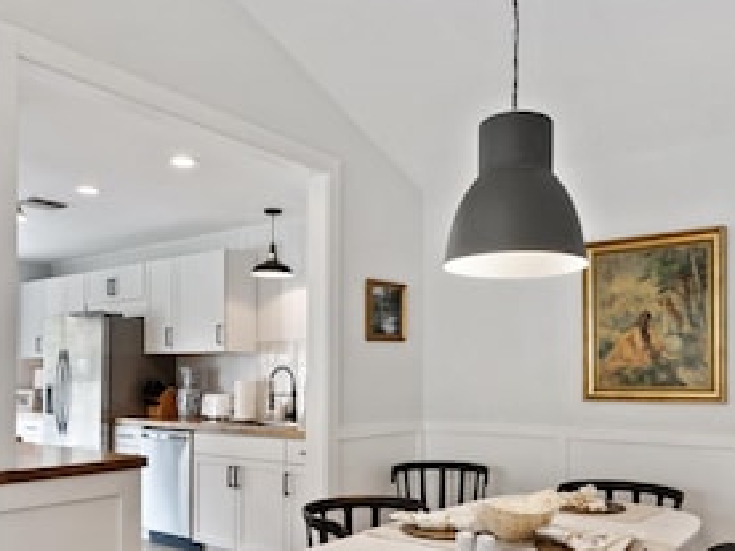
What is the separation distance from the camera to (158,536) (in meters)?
5.10

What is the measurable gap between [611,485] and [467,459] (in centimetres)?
111

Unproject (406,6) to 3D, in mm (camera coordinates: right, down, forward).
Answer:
(167, -1129, 3272)

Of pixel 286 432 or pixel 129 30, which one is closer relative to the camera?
pixel 129 30

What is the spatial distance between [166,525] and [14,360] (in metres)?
2.89

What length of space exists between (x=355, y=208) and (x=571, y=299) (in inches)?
49.8

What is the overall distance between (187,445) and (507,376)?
2286 millimetres

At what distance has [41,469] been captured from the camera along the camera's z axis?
2345mm

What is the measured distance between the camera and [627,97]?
11.2 ft

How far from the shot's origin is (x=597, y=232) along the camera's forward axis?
3.77 meters

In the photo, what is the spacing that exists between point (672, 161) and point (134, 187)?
335 cm

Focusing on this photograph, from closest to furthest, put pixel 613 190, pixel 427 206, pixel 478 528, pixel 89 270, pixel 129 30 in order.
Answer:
pixel 478 528 < pixel 129 30 < pixel 613 190 < pixel 427 206 < pixel 89 270

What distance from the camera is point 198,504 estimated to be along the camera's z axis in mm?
4687

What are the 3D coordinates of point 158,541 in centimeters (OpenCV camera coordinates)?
(-155, 198, 505)

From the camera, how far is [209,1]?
128 inches

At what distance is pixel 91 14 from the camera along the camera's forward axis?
2.78 metres

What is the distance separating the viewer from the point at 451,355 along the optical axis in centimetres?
426

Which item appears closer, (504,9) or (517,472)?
(504,9)

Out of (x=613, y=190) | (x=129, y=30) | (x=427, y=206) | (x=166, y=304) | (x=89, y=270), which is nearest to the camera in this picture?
(x=129, y=30)

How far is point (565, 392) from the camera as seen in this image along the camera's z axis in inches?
149

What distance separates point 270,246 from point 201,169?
1226 mm

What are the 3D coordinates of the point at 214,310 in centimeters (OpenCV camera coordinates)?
(-118, 30, 552)

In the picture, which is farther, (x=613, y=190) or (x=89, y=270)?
(x=89, y=270)
